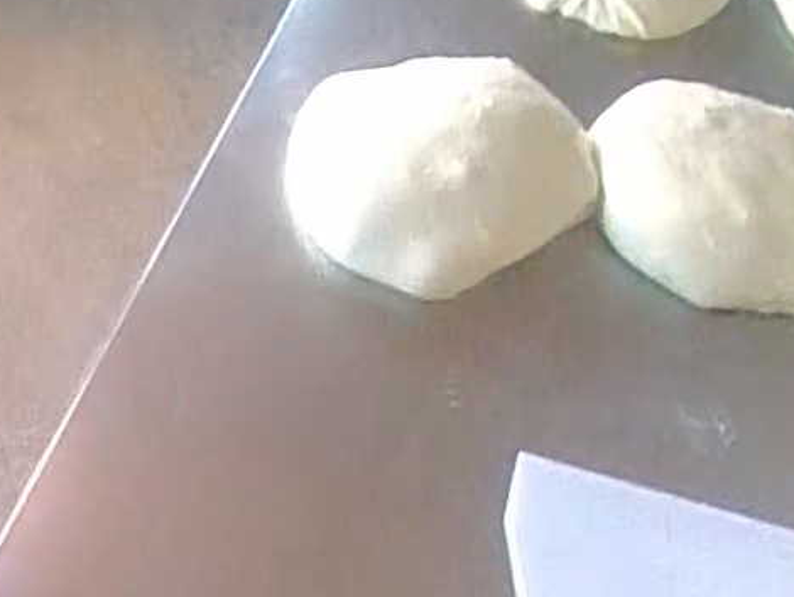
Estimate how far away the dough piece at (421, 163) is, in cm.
65.7
